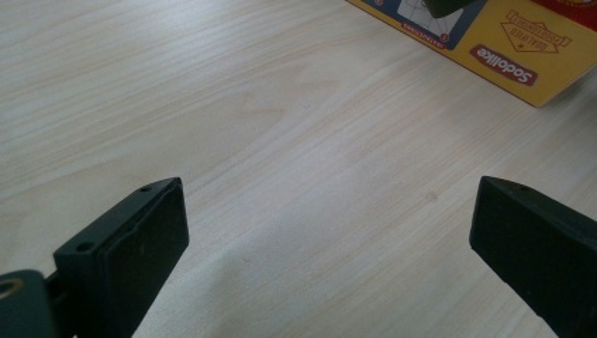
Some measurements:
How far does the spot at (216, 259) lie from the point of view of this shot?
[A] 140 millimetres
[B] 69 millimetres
A
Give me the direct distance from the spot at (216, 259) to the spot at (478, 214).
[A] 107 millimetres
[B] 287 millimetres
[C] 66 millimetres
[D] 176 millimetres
A
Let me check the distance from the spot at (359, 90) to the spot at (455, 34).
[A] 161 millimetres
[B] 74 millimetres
B
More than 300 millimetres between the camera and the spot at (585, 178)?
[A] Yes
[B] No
B
